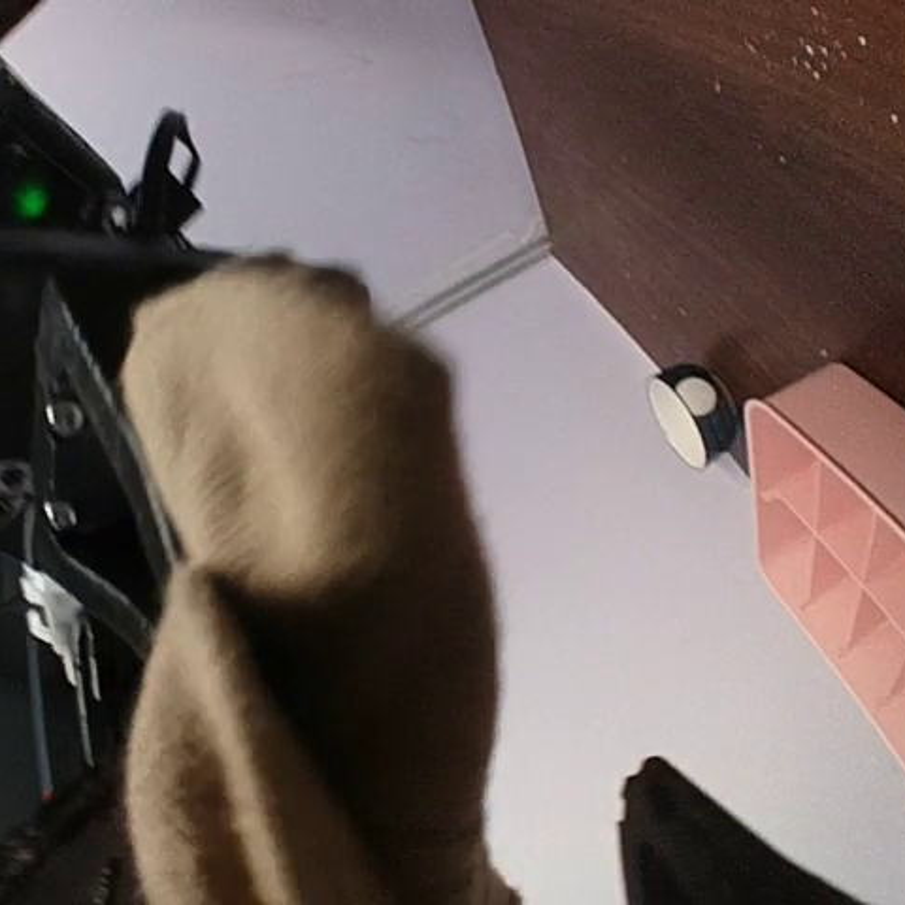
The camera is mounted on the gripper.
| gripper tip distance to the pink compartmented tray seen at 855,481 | 14 in |
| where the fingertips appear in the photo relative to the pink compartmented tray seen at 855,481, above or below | below |
